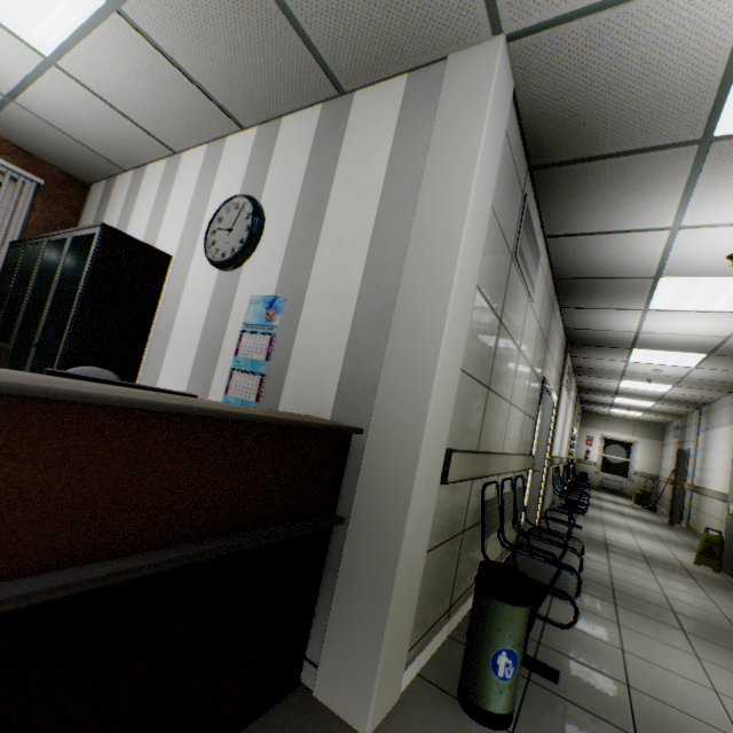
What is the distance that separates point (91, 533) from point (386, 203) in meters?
1.94

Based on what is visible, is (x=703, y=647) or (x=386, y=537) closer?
(x=386, y=537)

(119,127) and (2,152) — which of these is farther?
(2,152)

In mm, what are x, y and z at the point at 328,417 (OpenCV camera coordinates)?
(-206, 273, 1966)

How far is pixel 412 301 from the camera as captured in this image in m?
1.81

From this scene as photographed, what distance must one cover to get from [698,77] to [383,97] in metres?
1.64

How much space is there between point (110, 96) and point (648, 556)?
8.74m

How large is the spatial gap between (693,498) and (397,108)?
1234 centimetres

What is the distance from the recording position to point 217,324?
8.68 feet

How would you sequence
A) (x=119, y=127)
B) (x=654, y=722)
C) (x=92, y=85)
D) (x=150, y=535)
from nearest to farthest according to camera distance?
1. (x=150, y=535)
2. (x=654, y=722)
3. (x=92, y=85)
4. (x=119, y=127)

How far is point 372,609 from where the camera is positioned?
1.59 m

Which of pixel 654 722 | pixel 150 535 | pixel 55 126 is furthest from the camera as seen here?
pixel 55 126

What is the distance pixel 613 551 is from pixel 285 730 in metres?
5.93

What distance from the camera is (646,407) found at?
11.9 metres

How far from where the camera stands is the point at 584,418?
1678 cm

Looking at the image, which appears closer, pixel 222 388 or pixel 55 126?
pixel 222 388

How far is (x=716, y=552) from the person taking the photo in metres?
5.73

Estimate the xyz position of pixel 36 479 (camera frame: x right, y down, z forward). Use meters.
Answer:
(-0.73, 0.25, 0.81)

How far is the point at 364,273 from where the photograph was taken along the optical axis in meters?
2.04

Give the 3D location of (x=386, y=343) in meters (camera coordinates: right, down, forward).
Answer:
(0.10, -0.12, 1.88)

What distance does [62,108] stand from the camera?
3203mm

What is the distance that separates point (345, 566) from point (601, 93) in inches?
112

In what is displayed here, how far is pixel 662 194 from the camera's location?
2.69 m
